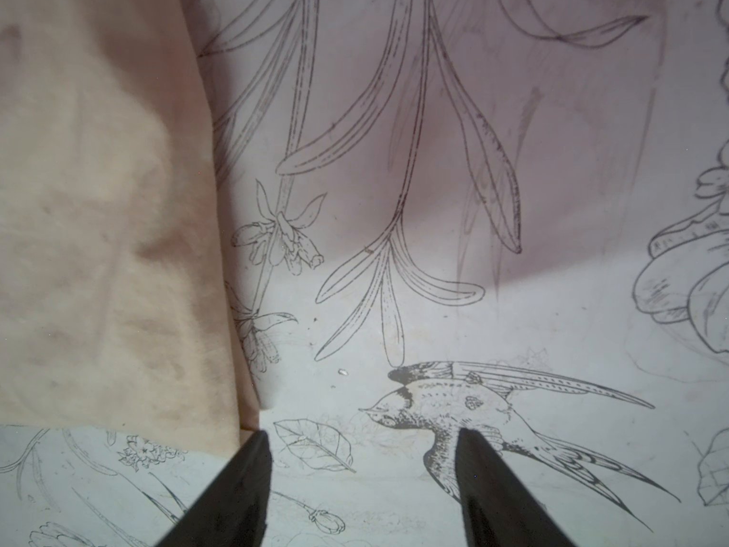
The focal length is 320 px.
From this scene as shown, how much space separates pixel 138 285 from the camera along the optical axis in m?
0.135

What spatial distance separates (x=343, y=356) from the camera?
15.1cm

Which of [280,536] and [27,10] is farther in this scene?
[280,536]

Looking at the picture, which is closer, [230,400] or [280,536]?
[230,400]

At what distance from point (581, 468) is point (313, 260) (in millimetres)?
154

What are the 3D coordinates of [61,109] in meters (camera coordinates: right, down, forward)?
(-0.108, -0.054, 0.114)

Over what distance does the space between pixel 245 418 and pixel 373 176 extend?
0.437 feet

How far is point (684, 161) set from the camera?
10.1cm

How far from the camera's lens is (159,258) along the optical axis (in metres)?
0.128

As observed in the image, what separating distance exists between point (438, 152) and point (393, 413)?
0.374 ft

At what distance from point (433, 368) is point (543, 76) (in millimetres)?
110

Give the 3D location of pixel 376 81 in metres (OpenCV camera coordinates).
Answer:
(0.004, -0.060, 0.107)

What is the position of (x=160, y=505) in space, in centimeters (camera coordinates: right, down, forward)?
(-14.0, 14.8, 22.5)

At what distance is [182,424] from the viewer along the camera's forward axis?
6.68 inches

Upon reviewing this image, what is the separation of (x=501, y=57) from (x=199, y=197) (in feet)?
0.375

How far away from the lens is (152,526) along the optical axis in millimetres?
236

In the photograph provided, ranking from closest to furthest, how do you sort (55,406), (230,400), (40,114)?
1. (40,114)
2. (230,400)
3. (55,406)

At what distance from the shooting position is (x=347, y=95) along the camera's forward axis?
4.34 inches

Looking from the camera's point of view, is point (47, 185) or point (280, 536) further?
point (280, 536)

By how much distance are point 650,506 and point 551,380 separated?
83 mm

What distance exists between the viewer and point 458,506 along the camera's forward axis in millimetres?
175

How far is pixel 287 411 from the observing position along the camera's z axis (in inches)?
6.72

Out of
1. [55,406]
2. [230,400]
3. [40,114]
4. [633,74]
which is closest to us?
[633,74]
